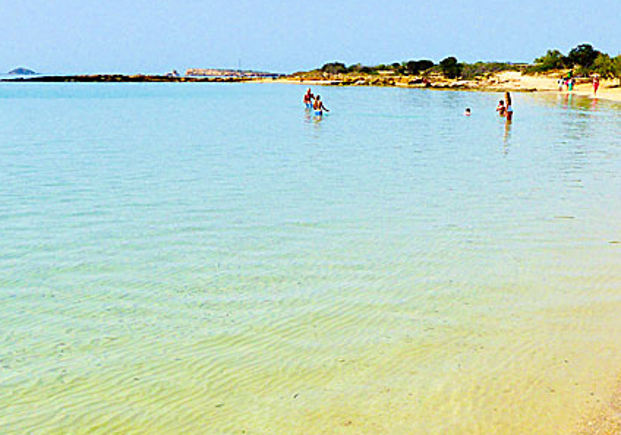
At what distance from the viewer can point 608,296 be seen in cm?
959

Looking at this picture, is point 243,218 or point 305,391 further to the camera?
point 243,218

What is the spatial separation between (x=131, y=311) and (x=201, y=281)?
61.4 inches

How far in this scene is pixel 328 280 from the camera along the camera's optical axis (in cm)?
1087

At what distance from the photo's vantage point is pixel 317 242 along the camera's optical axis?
13.5 m

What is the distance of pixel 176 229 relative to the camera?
15047mm

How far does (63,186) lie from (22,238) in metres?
7.54

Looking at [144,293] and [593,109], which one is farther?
[593,109]

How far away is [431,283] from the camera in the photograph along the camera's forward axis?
34.9 ft

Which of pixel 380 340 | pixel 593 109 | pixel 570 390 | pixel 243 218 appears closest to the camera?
pixel 570 390

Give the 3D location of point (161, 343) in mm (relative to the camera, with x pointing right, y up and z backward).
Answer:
(-1671, -1438, -8348)

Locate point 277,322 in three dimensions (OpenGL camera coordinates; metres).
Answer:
(-0.40, -1.31, -8.97)

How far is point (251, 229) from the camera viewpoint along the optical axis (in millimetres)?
14884

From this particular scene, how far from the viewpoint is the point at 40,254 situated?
13.0m

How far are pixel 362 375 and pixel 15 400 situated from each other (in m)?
3.29

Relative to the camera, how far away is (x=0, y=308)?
9.86 metres

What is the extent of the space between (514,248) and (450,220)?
2.93 metres

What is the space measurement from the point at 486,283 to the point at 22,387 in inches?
249

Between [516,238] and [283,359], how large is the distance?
718 centimetres

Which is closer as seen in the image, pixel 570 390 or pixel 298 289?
pixel 570 390

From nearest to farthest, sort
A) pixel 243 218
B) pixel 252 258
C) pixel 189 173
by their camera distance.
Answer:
pixel 252 258 < pixel 243 218 < pixel 189 173

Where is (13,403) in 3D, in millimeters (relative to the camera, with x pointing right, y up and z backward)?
(-2740, -1740, -6919)

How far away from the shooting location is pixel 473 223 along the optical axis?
49.4 feet
